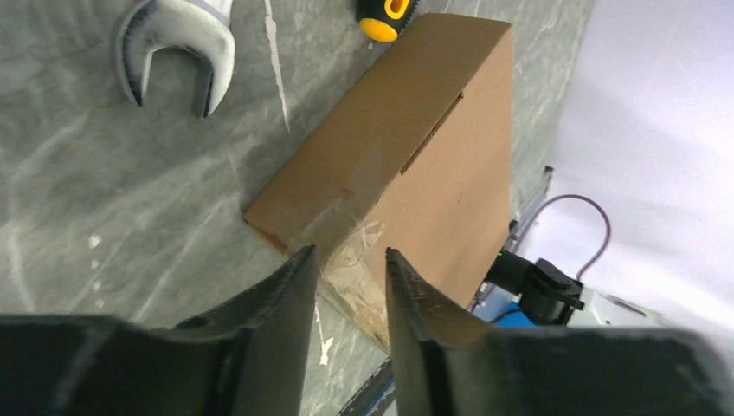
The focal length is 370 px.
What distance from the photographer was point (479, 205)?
29.2 centimetres

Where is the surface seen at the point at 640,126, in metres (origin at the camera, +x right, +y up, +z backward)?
(0.484, 0.148, -0.650)

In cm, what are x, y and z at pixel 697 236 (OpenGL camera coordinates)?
(60.7, -4.7, -67.7)

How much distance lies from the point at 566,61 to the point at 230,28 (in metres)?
0.570

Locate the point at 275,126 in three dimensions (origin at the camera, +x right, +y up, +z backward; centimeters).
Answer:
(-4.6, 4.3, -19.2)

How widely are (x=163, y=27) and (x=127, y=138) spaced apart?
4.3 centimetres

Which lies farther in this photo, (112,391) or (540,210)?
(540,210)

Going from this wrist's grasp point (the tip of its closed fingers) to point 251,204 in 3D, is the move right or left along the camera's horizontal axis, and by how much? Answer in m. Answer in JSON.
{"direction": "left", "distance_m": 0.055}

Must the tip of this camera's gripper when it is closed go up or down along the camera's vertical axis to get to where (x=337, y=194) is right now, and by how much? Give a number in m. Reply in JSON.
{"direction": "up", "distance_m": 0.025}

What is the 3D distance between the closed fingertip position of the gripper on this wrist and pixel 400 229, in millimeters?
58

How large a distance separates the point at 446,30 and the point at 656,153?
63.6 cm

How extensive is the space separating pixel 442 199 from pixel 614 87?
60.8 cm

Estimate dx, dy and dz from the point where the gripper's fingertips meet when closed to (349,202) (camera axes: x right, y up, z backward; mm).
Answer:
(-2, 21, -26)

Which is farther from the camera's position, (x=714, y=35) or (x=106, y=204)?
(x=714, y=35)

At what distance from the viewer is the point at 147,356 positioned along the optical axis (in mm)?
38

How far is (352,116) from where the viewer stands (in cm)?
20.9

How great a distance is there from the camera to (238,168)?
184 mm

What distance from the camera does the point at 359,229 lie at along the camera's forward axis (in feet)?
0.562

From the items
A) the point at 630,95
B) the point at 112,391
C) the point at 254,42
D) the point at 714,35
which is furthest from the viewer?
the point at 630,95

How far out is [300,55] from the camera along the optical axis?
18.7cm

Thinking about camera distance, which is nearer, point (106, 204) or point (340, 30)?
point (106, 204)

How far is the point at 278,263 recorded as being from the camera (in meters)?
0.234

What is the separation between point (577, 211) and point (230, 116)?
826 mm

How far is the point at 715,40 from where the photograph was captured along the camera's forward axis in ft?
1.772

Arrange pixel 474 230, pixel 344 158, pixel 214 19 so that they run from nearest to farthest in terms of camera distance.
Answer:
pixel 214 19, pixel 344 158, pixel 474 230

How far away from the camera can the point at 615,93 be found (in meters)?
0.650
